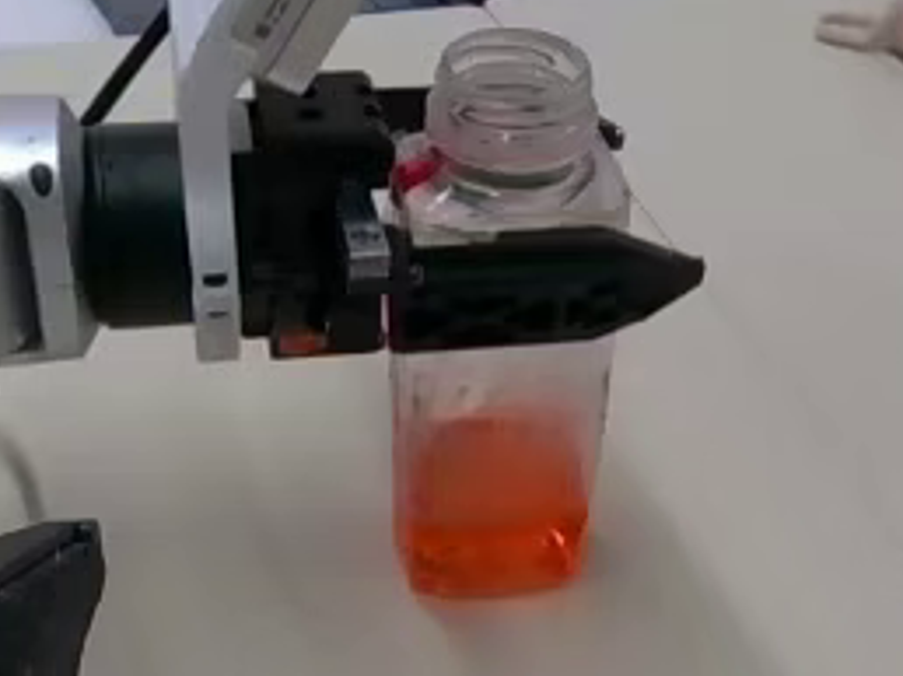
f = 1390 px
Question: In camera terms, the target is the uncapped bottle located at x=505, y=366: what left/right, up/down and forward/back move should the little orange-red drink located at x=488, y=516 make to get there? Answer in centimeters.
Answer: right: 0.3 cm, then up: 3.8 cm, then back: 3.7 cm

Question: Is the little orange-red drink too wide relative to a 3 cm gripper opening?
Answer: yes

